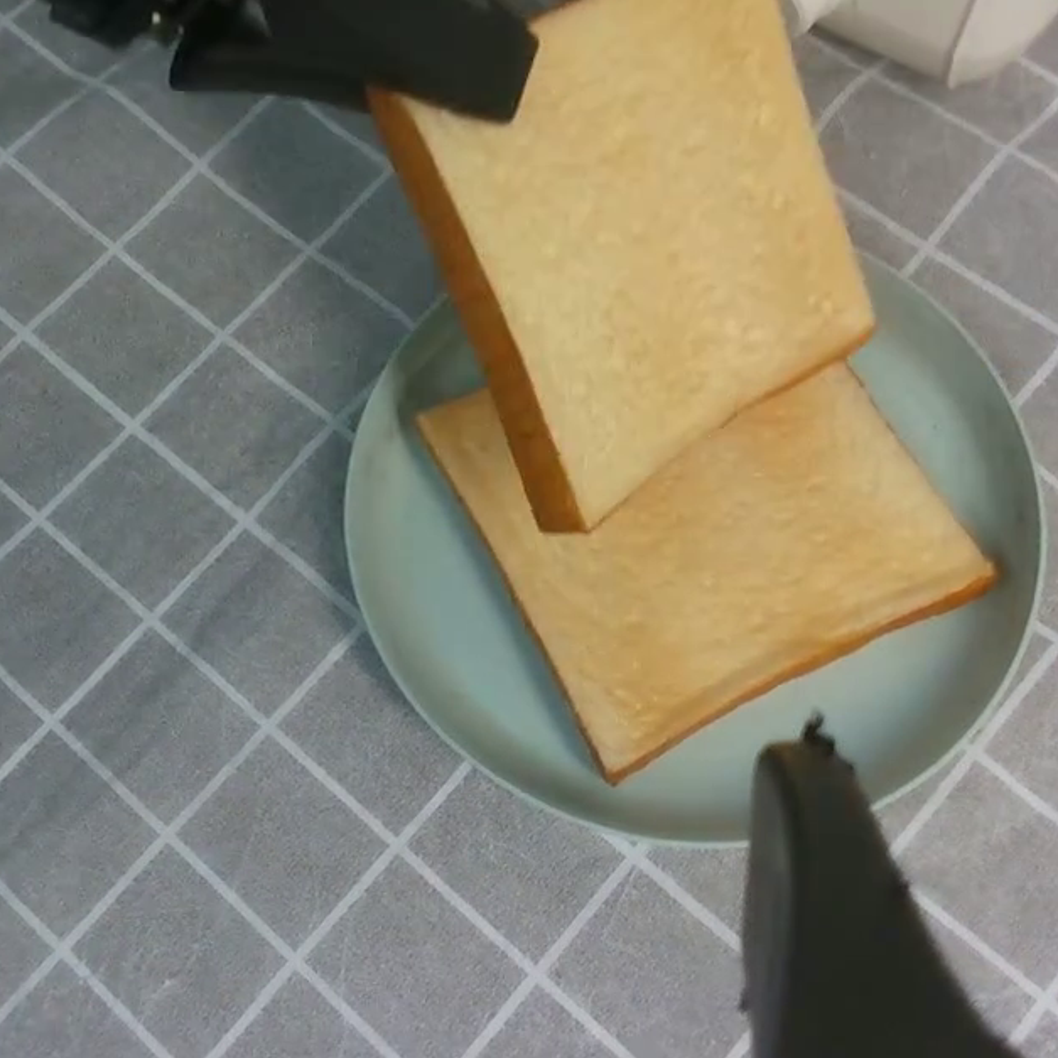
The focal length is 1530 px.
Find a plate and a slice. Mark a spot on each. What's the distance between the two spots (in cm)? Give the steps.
Plate: at (903, 697), depth: about 40.4 cm
Slice: at (790, 545), depth: about 40.3 cm
Gap in the image plane: about 5.0 cm
Depth gap = 40.4 - 40.3 = 0.1 cm
Total distance = sqrt(gap in the image plane^2 + depth gap^2) = sqrt(5.0^2 + 0.1^2) = 5.0 cm
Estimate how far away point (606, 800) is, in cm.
39.6
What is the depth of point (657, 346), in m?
0.378
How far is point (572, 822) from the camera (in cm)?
40.3
